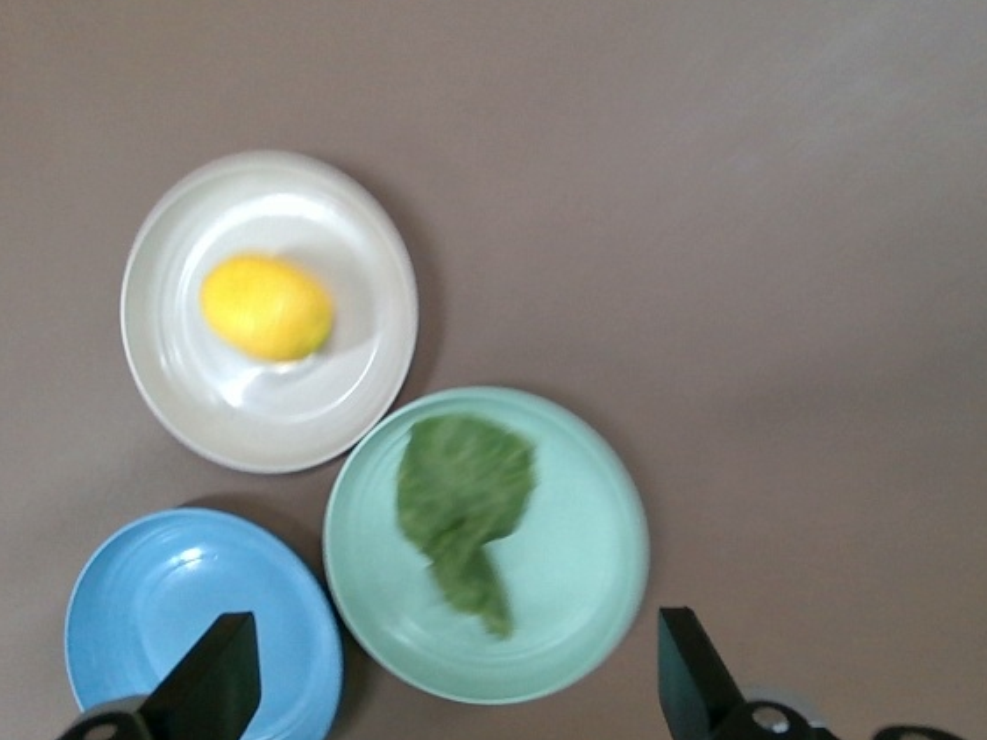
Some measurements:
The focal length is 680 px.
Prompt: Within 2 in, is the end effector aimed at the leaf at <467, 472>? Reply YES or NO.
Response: YES

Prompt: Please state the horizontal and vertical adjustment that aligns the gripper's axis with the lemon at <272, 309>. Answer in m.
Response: In the gripper's frame, pointing the fingers straight at the lemon at <272, 309> calls for a shift of 0.119 m left and 0.067 m up.

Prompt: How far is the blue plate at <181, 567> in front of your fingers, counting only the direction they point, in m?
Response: The forward distance from the fingertips along the approach axis to the blue plate at <181, 567> is 0.287 m.

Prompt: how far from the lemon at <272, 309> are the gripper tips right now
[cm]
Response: The separation between the fingertips and the lemon at <272, 309> measures 27.2 cm.

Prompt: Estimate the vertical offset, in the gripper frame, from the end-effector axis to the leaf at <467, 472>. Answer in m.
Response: For the arm to point straight at the leaf at <467, 472>, its up/down shift in the gripper frame is 0.033 m down.

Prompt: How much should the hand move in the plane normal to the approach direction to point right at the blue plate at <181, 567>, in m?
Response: To line the gripper up with the blue plate at <181, 567> in its own frame, it should move 0.206 m left and 0.109 m down.

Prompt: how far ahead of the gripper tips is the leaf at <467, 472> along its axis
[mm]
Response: The forward offset of the leaf at <467, 472> from the gripper's fingertips along the tool axis is 251 mm.

